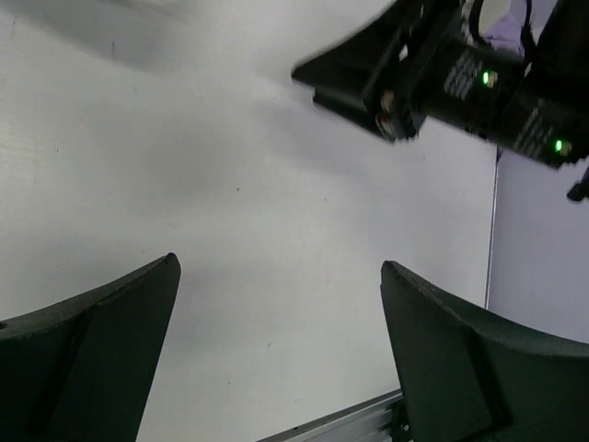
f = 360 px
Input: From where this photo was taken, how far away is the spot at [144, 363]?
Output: 11.7 cm
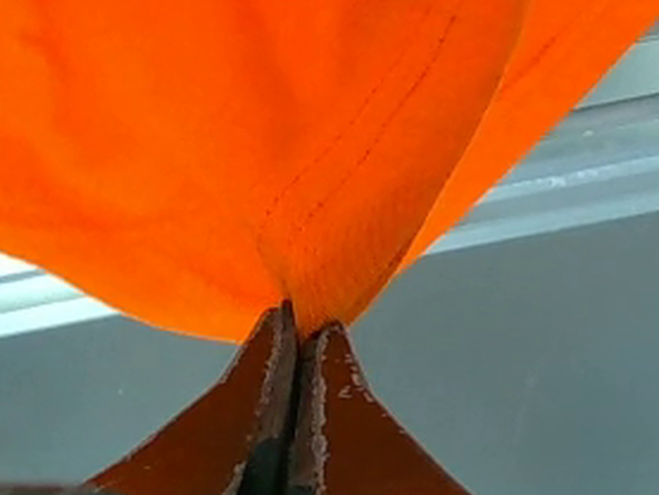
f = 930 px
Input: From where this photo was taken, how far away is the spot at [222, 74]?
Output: 24.0 cm
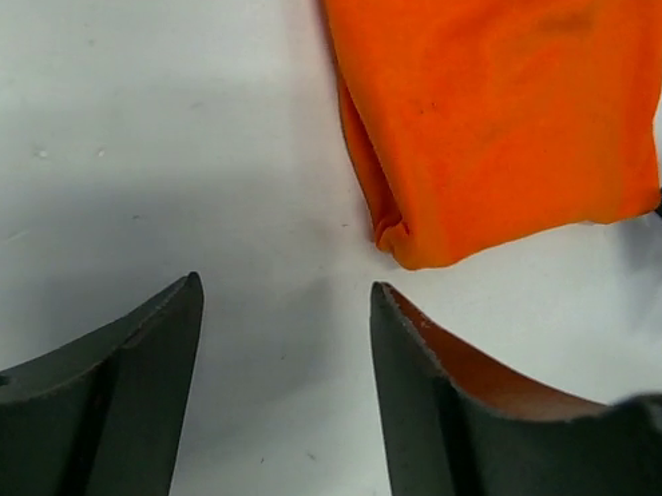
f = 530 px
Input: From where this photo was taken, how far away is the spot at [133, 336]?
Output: 9.7 cm
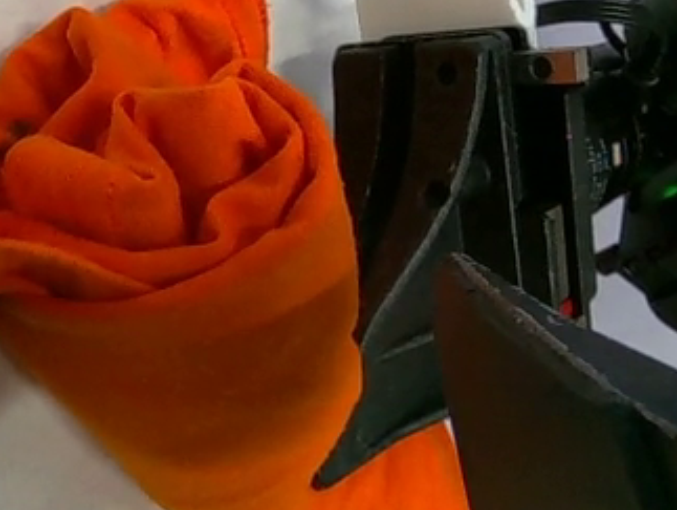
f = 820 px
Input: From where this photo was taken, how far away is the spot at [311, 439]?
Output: 17.6 cm
